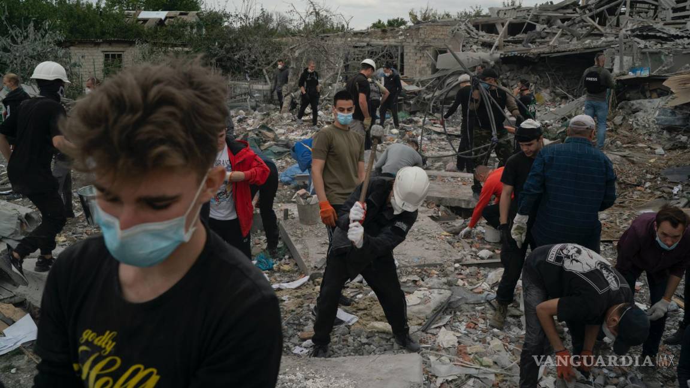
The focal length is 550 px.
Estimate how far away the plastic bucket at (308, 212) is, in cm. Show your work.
Opposite edges: (297, 213), (318, 213)
True span ~ 24.6 cm
Apparent span = 318 - 297 = 21 px
Depth = focal length * true span / apparent span = 550 * 24.6 / 21 = 644.3 cm
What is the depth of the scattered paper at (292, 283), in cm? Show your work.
Opposite edges: (271, 286), (309, 277)
True span ~ 37.0 cm
Apparent span = sqrt((309 - 271)**2 + (286 - 277)**2) = 39 px
Depth = focal length * true span / apparent span = 550 * 37.0 / 39 = 521.8 cm
